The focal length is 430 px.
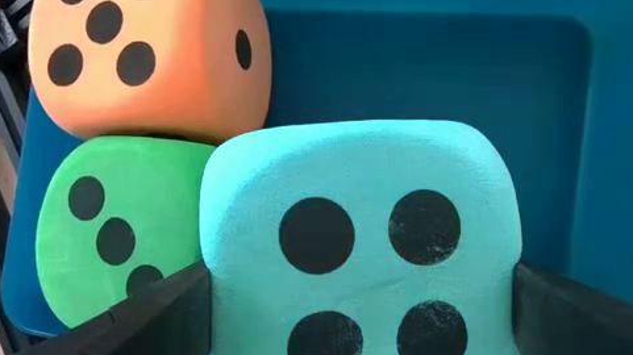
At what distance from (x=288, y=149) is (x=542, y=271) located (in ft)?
0.207

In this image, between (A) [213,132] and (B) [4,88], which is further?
(B) [4,88]

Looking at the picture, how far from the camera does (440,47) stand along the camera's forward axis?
215mm

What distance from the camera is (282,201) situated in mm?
96

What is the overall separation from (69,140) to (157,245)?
79 mm

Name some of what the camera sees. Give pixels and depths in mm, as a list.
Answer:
- teal die [361, 274]: 95 mm
- orange-red die [145, 44]: 159 mm

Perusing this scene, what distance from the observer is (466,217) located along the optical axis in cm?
9.5

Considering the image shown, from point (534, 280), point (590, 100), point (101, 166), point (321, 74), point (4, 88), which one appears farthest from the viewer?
point (4, 88)

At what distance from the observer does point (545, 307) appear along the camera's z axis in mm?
85

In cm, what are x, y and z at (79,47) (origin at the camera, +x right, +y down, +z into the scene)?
(-9.1, -5.0, 16.8)

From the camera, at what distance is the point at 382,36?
0.731 feet

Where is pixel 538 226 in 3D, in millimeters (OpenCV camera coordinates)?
(104, 23, 195)

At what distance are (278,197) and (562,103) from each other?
165mm

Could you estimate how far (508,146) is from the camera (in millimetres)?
202

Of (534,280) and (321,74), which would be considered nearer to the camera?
(534,280)

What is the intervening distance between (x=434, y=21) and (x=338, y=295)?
6.68 inches

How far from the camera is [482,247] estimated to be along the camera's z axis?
9.5 cm

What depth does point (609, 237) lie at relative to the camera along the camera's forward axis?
16.3 centimetres
